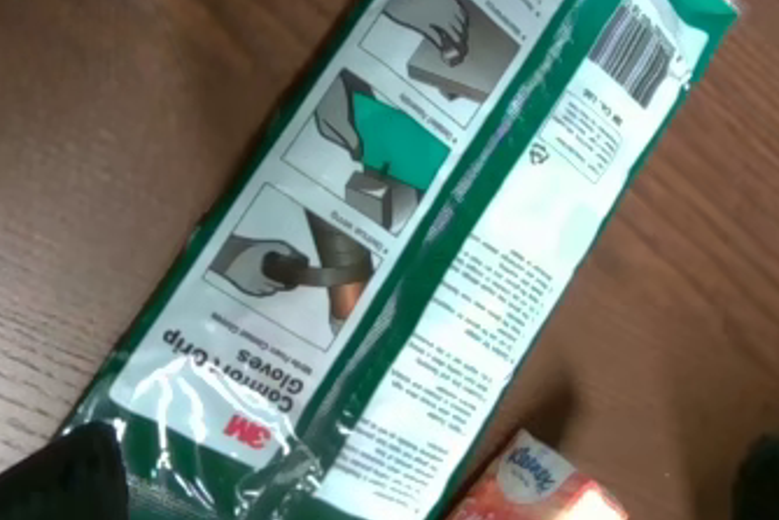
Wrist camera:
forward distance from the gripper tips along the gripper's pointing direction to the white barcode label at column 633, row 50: 23cm
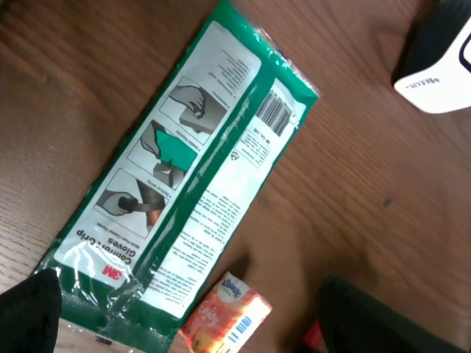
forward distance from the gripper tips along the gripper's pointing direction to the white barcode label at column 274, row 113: 23cm
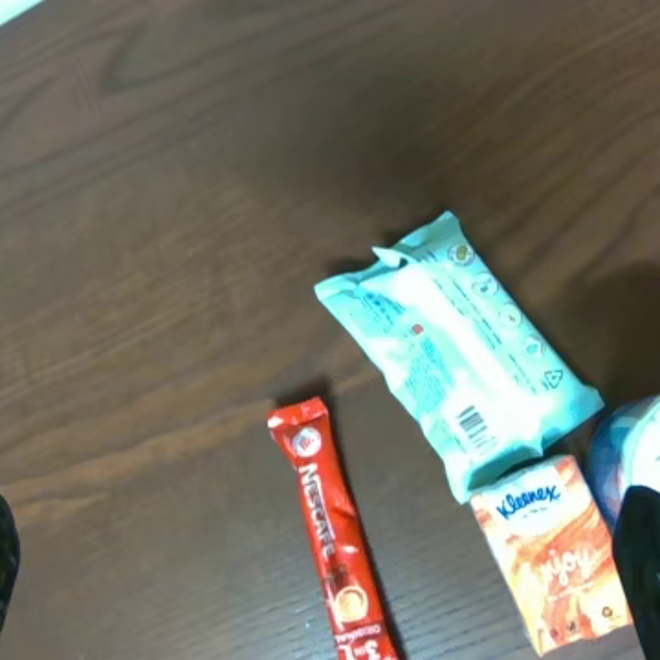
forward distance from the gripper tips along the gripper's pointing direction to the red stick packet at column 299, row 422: 20cm
